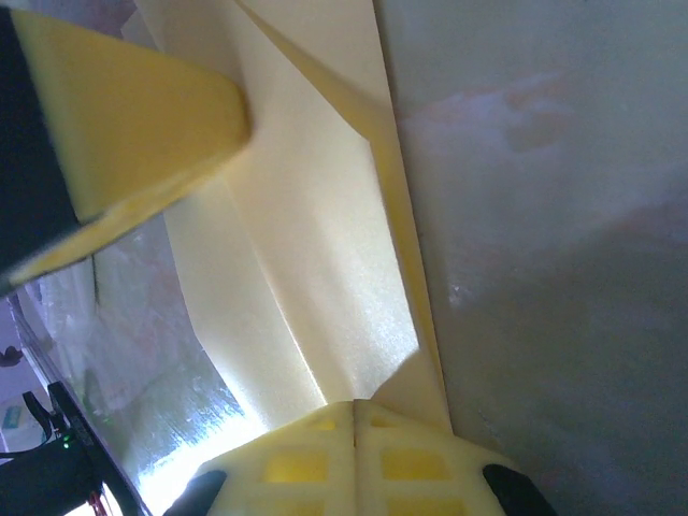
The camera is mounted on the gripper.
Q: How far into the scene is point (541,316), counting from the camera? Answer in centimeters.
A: 6.1 centimeters
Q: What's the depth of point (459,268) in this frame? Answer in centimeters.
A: 6.8 centimeters
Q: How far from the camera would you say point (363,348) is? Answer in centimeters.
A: 8.9 centimeters
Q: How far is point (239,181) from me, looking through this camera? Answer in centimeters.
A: 10.6 centimeters
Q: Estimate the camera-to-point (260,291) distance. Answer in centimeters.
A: 11.2 centimeters
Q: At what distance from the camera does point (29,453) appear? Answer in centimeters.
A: 34.8 centimeters
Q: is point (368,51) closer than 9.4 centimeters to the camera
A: Yes
